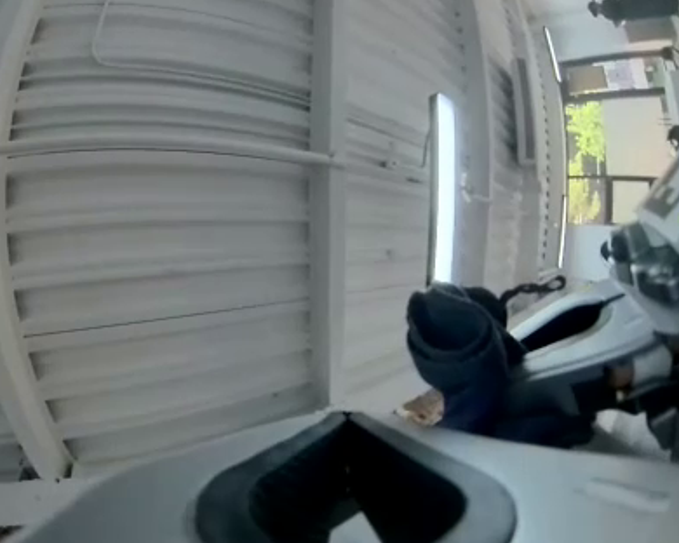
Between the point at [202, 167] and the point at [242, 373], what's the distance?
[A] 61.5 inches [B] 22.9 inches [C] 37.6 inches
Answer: [C] 37.6 inches
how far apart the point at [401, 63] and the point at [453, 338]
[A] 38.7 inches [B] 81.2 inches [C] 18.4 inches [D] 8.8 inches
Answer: [B] 81.2 inches
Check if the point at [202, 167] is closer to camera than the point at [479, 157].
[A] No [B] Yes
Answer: [B] Yes
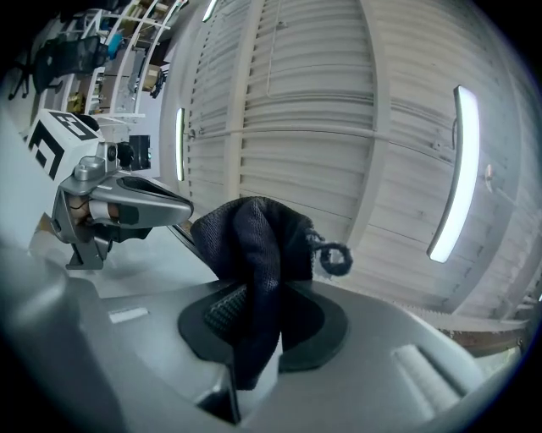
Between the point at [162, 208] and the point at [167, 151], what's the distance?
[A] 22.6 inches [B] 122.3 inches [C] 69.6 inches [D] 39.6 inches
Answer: [B] 122.3 inches
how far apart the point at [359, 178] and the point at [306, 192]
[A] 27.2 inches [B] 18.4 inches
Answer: [B] 18.4 inches
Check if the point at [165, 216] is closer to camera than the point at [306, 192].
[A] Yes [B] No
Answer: [A] Yes
